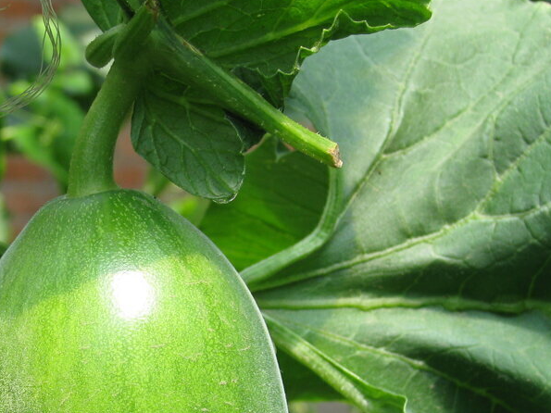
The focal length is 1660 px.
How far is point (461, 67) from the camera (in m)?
0.47
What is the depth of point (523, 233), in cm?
45.0
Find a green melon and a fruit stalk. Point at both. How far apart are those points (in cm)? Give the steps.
Green melon: pixel (128, 410), depth ≈ 37.2 cm
Fruit stalk: pixel (110, 109), depth ≈ 41.0 cm
Gap in the image plane ≈ 7.4 cm
Depth gap = 41.0 - 37.2 = 3.8 cm
Straight-line distance = sqrt(gap in the image plane^2 + depth gap^2) = sqrt(7.4^2 + 3.8^2) = 8.3 cm
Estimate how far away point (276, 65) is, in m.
0.41
